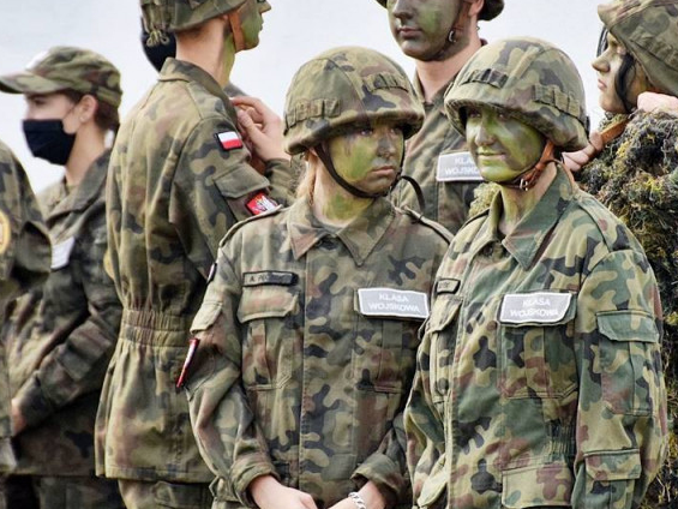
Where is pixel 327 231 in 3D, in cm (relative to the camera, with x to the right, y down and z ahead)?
(-4, -7, 1109)

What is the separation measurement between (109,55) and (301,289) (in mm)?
8151

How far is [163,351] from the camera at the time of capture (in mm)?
12630

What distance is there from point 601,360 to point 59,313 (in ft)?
20.4

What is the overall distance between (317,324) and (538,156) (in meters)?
1.32

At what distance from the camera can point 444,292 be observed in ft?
33.1

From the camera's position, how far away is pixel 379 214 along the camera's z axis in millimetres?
11212

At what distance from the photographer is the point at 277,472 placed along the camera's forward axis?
10.9 m

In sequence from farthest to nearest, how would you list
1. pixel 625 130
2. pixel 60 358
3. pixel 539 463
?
pixel 60 358, pixel 625 130, pixel 539 463

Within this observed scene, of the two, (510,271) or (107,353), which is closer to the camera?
(510,271)

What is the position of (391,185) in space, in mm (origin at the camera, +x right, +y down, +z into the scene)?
(159, -208, 11422)

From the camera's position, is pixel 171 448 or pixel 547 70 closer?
pixel 547 70

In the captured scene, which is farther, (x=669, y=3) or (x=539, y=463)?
(x=669, y=3)

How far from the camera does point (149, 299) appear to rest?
12733 mm

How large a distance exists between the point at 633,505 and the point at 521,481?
0.29 meters

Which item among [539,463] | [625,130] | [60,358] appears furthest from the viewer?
[60,358]

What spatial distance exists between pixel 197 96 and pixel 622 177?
1791 millimetres

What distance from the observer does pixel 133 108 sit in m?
13.1

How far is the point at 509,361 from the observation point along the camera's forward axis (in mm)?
9601

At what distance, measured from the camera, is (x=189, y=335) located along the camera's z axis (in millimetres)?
12573

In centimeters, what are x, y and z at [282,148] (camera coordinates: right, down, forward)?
(-19, -36, 1291)

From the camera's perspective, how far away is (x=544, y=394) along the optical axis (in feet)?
31.3

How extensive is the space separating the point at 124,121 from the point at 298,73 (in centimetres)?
194
